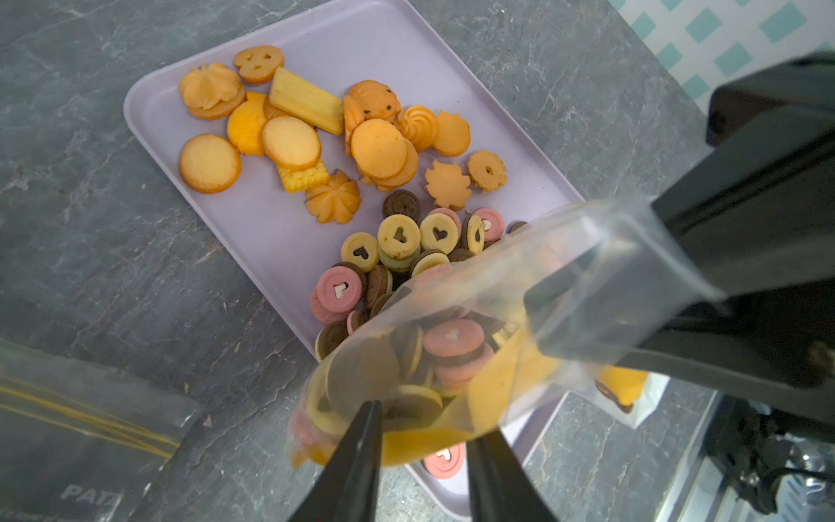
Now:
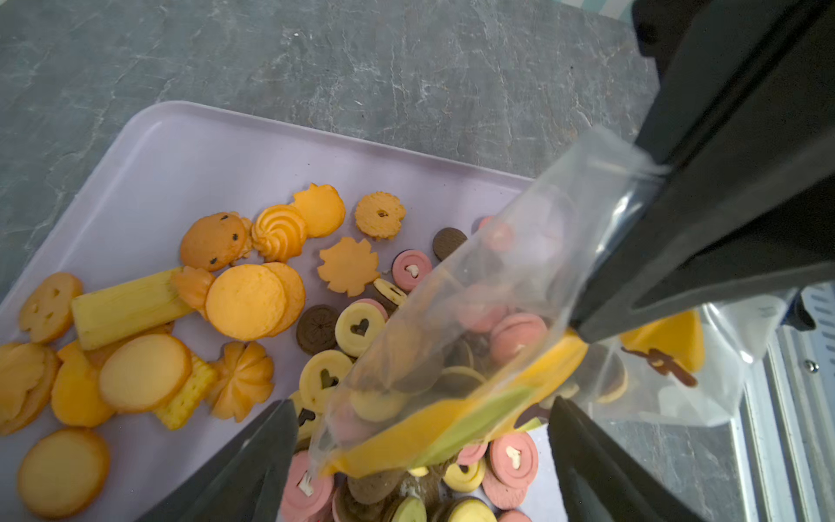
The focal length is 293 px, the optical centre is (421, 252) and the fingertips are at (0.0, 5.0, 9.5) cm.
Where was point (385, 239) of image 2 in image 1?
[480, 187]
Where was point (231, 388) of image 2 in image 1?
[329, 196]
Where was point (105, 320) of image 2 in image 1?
[289, 94]
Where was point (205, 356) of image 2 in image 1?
[326, 165]
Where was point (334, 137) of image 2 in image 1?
[488, 95]
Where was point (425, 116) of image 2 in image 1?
[558, 132]
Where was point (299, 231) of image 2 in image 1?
[431, 135]
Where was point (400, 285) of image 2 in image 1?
[473, 226]
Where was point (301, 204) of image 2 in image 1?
[442, 120]
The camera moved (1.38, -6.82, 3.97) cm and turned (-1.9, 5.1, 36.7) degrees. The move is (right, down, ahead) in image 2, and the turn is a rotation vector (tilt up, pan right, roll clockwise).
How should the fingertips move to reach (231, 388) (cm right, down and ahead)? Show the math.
Same point in image 1: (329, 196)
Lens distortion: small, but non-square pixels can throw off triangulation
Depth: about 17.8 cm
Right of the camera: about -11.6 cm
Down from the camera: about 7.8 cm
Offset = (right, down, depth) - fingertips = (-11.6, 7.8, 17.8) - (0.0, 5.0, 9.5) = (-11.6, 2.8, 8.3) cm
Between the fingers? no
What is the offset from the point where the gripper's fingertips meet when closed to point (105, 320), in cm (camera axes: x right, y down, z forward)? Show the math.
Same point in image 1: (289, 94)
Lens distortion: small, but non-square pixels can throw off triangulation
Depth: about 16.9 cm
Right of the camera: about -18.3 cm
Down from the camera: about 3.7 cm
Offset = (right, down, depth) - fingertips = (-18.3, 3.7, 16.9) - (0.0, 5.0, 9.5) = (-18.3, -1.3, 7.4) cm
Between the fingers? no
